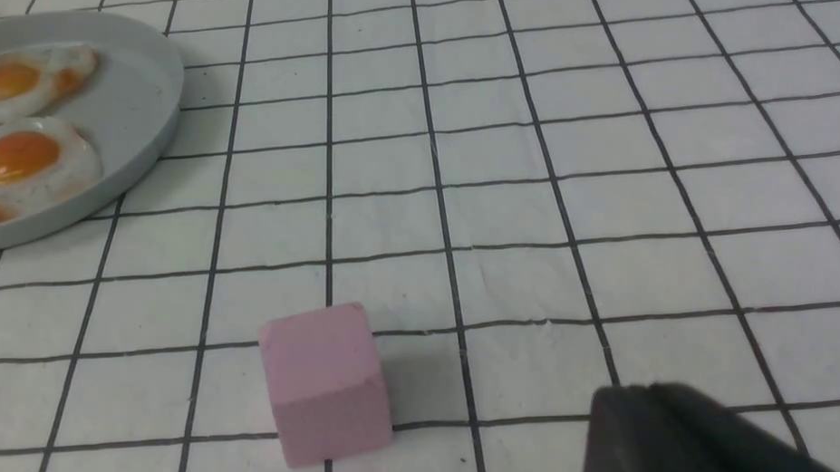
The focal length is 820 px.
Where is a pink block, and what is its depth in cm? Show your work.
Location: (324, 380)
Opposite edges: (309, 312), (342, 458)
Apparent size = √((342 − 309)² + (458 − 312)²) = 150 px
Actual size ≈ 4.7 cm
Depth = focal length × actual size ÷ apparent size = 820 × 4.7 ÷ 150 = 25.7 cm
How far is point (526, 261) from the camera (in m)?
0.315
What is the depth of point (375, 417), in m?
0.251
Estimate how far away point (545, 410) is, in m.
0.268
